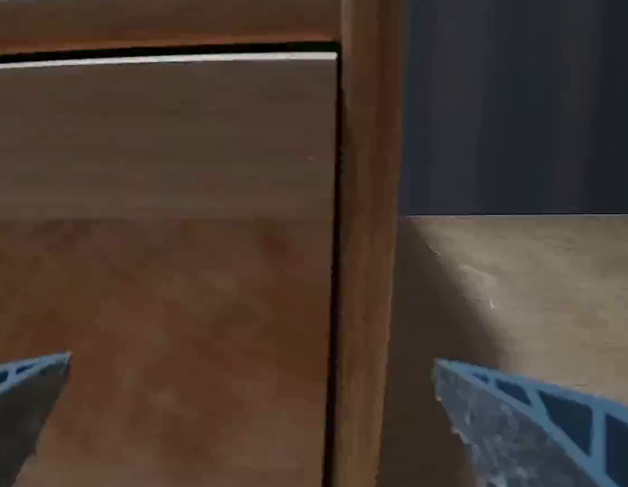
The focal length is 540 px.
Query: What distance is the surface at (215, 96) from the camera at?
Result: 11.6 cm
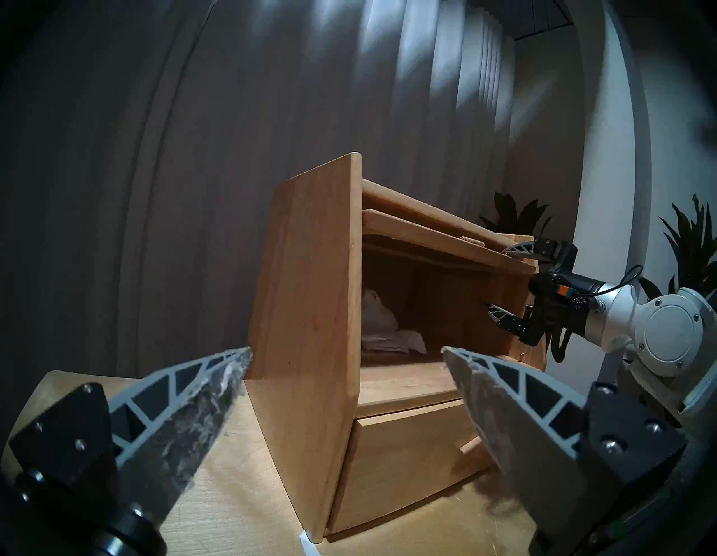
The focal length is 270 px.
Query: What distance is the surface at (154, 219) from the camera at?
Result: 81.1 cm
